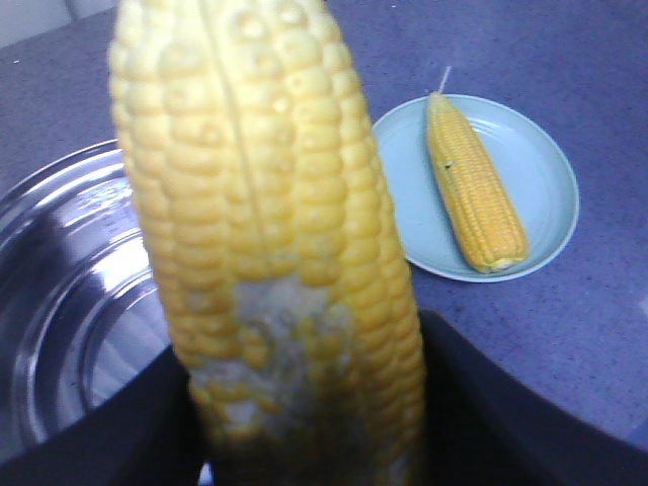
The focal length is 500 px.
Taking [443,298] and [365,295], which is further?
[443,298]

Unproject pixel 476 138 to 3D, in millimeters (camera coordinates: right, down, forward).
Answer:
(147, -71, 451)

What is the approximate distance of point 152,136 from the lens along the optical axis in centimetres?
7.6

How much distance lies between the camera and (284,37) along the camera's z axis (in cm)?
7.6

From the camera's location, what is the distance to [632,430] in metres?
0.38

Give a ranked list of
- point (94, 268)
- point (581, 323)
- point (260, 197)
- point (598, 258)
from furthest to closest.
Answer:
point (598, 258), point (581, 323), point (94, 268), point (260, 197)

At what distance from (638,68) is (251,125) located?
0.65m

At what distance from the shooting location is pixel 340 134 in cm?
8.1

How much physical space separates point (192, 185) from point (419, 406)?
5.9cm

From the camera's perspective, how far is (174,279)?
82mm

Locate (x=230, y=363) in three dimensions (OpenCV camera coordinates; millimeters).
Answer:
(-14, 25, 84)

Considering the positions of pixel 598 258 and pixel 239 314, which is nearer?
pixel 239 314

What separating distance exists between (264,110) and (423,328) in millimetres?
56

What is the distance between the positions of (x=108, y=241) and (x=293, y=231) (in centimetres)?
31.0

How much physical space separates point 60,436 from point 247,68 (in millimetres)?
60

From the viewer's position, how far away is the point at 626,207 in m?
0.48

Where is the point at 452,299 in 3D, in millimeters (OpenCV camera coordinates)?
(118, 69, 424)

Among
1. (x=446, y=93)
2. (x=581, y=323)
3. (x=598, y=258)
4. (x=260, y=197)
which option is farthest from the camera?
(x=446, y=93)

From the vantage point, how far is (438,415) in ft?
0.31

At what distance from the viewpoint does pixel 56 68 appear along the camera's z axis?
530 millimetres

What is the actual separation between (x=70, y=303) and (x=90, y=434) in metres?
0.32

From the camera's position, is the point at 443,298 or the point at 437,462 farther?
the point at 443,298

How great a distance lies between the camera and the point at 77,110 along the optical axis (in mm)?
503
